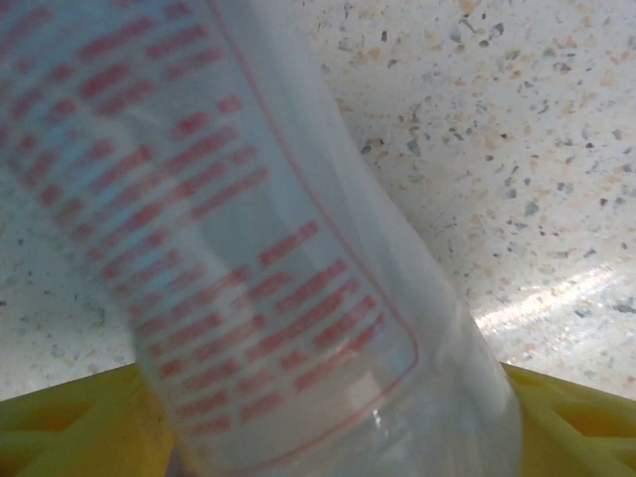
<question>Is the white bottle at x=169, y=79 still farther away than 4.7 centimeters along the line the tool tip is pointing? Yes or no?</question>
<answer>no</answer>
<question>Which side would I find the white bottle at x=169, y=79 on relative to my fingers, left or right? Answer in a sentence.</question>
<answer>Compared with the jaws, the white bottle at x=169, y=79 is off to the left.</answer>
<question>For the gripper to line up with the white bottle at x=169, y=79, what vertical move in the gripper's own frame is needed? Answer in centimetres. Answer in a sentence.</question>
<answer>Viewed through the wrist-mounted camera, the white bottle at x=169, y=79 is displaced vertically from the gripper's boresight by 6.5 centimeters up.</answer>
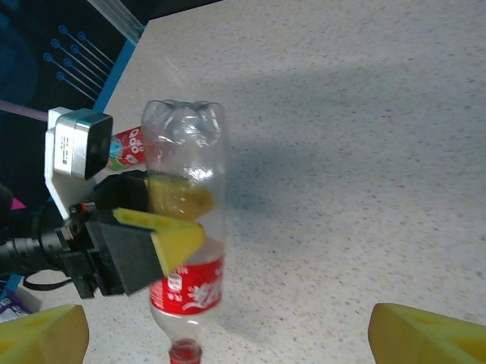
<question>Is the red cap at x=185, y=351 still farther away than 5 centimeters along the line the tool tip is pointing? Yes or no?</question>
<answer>yes</answer>
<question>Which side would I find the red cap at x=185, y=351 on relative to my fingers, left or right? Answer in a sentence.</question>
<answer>Compared with the jaws, the red cap at x=185, y=351 is off to the left.</answer>
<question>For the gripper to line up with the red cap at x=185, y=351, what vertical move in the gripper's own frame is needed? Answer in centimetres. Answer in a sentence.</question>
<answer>Viewed through the wrist-mounted camera, the red cap at x=185, y=351 is displaced vertically from the gripper's boresight by 17.2 centimeters down.</answer>
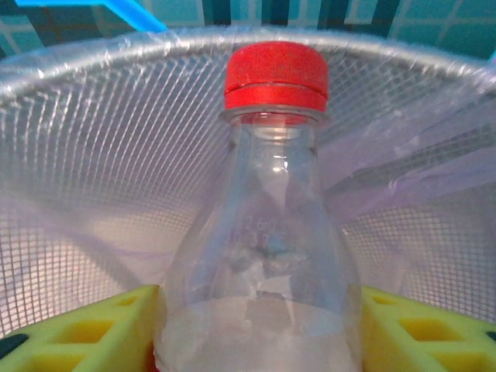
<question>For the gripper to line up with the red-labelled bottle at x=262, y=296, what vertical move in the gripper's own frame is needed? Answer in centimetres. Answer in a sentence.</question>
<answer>Viewed through the wrist-mounted camera, the red-labelled bottle at x=262, y=296 is displaced vertically from the gripper's boresight by 2.2 centimeters up.</answer>
